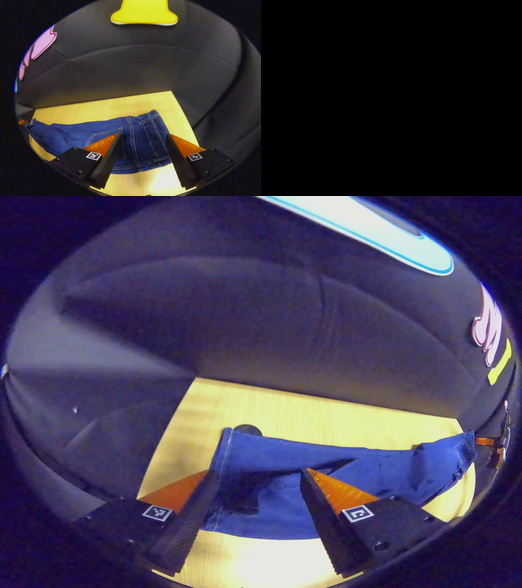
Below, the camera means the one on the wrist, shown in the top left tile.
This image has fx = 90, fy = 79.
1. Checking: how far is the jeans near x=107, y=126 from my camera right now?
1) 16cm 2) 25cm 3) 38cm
2
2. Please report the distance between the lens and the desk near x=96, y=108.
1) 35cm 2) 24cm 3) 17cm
1
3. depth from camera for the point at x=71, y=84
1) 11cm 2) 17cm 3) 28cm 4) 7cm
3
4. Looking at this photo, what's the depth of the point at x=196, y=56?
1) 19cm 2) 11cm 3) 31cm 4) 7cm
1
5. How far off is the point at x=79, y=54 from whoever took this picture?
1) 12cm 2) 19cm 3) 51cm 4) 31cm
2
